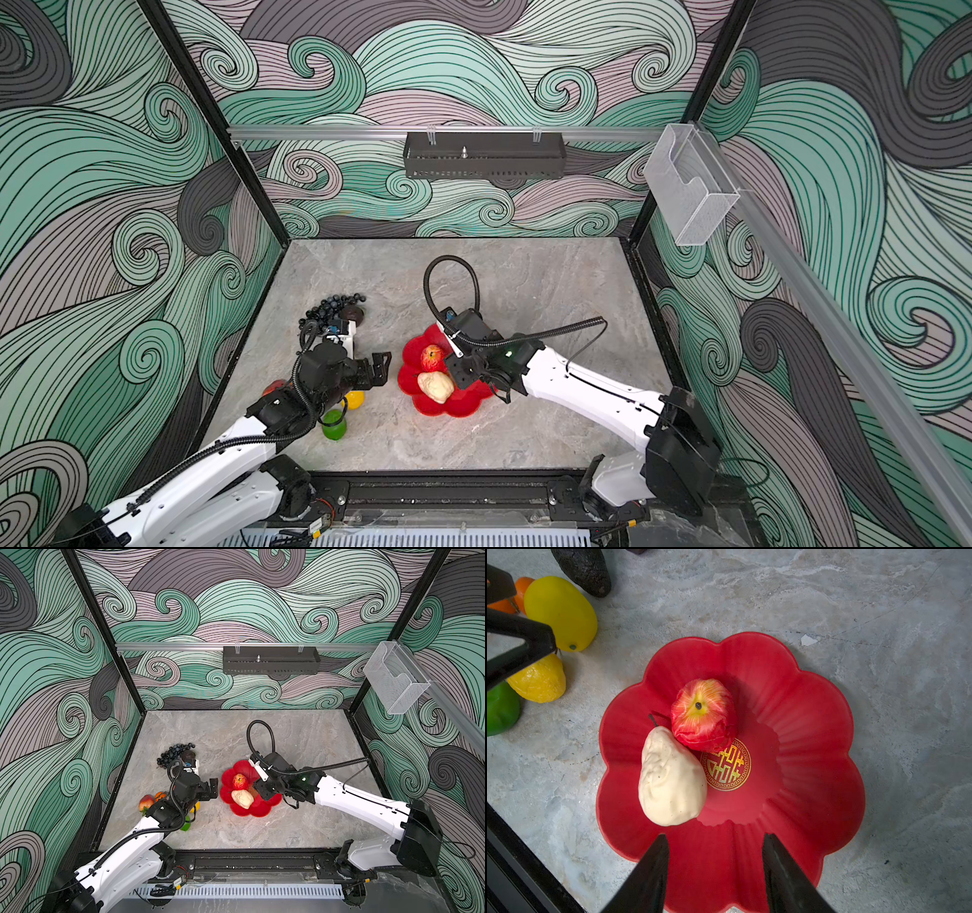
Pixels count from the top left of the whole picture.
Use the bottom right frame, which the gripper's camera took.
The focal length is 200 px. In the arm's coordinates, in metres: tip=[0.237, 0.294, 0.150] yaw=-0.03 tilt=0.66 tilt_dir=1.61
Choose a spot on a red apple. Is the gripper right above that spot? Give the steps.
Red apple: at (702, 714)
Where the gripper would land: (718, 800)
Error right in the image ≈ -0.012 m
Error up in the image ≈ 0.078 m
Image right, in the arm's axes = (cos(yaw), sin(yaw)) = (cos(-0.03), sin(-0.03)) = (1.000, -0.030)
Image up, in the arm's axes = (-sin(yaw), cos(yaw)) = (0.030, 1.000)
Move = error right * image right + error up * image up = -0.012 * (1.000, -0.030) + 0.078 * (0.030, 1.000) = (-0.010, 0.078) m
New position = tip + move = (0.237, 0.294) + (-0.010, 0.078) = (0.227, 0.372) m
Distance to move = sqrt((-0.010)^2 + 0.078^2) = 0.079 m
Lined up (within 0.02 m)? 0.079 >= 0.02, so no
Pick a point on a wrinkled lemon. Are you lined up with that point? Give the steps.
Wrinkled lemon: at (540, 681)
Where the gripper would land: (718, 800)
Error right in the image ≈ -0.196 m
Error up in the image ≈ 0.123 m
Image right, in the arm's axes = (cos(yaw), sin(yaw)) = (cos(-0.03), sin(-0.03)) = (1.000, -0.030)
Image up, in the arm's axes = (-sin(yaw), cos(yaw)) = (0.030, 1.000)
Move = error right * image right + error up * image up = -0.196 * (1.000, -0.030) + 0.123 * (0.030, 1.000) = (-0.192, 0.129) m
New position = tip + move = (0.237, 0.294) + (-0.192, 0.129) = (0.045, 0.423) m
Distance to move = sqrt((-0.192)^2 + 0.129^2) = 0.231 m
Lined up (within 0.02 m)? 0.231 >= 0.02, so no
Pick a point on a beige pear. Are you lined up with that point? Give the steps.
Beige pear: at (672, 778)
Where the gripper would land: (718, 800)
Error right in the image ≈ -0.038 m
Error up in the image ≈ 0.025 m
Image right, in the arm's axes = (cos(yaw), sin(yaw)) = (cos(-0.03), sin(-0.03)) = (1.000, -0.030)
Image up, in the arm's axes = (-sin(yaw), cos(yaw)) = (0.030, 1.000)
Move = error right * image right + error up * image up = -0.038 * (1.000, -0.030) + 0.025 * (0.030, 1.000) = (-0.037, 0.026) m
New position = tip + move = (0.237, 0.294) + (-0.037, 0.026) = (0.200, 0.320) m
Distance to move = sqrt((-0.037)^2 + 0.026^2) = 0.045 m
Lined up (within 0.02 m)? 0.045 >= 0.02, so no
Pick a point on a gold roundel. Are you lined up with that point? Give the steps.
Gold roundel: at (727, 766)
Where the gripper would land: (718, 800)
Error right in the image ≈ 0.011 m
Error up in the image ≈ 0.036 m
Image right, in the arm's axes = (cos(yaw), sin(yaw)) = (cos(-0.03), sin(-0.03)) = (1.000, -0.030)
Image up, in the arm's axes = (-sin(yaw), cos(yaw)) = (0.030, 1.000)
Move = error right * image right + error up * image up = 0.011 * (1.000, -0.030) + 0.036 * (0.030, 1.000) = (0.012, 0.036) m
New position = tip + move = (0.237, 0.294) + (0.012, 0.036) = (0.249, 0.330) m
Distance to move = sqrt(0.012^2 + 0.036^2) = 0.038 m
Lined up (within 0.02 m)? 0.038 >= 0.02, so no
